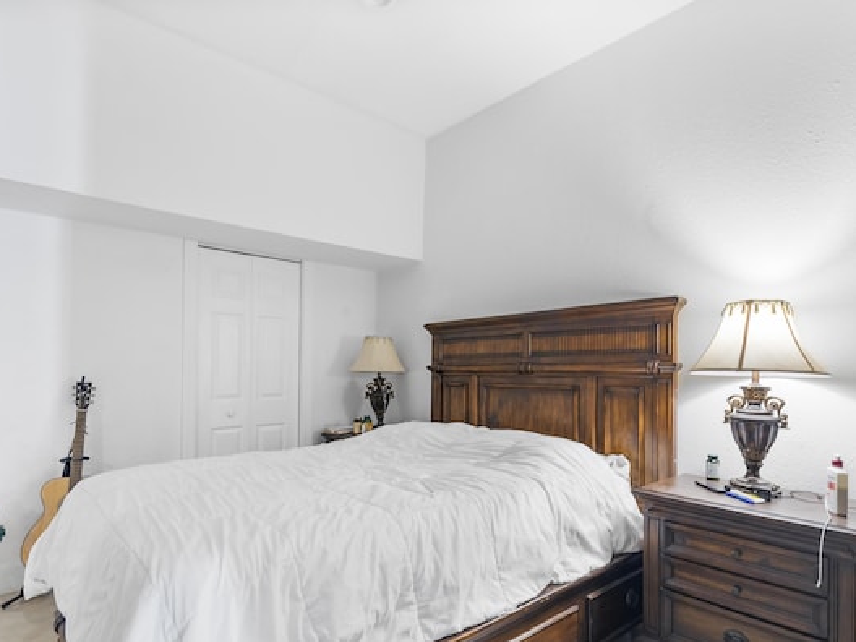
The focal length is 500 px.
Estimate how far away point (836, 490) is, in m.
1.74
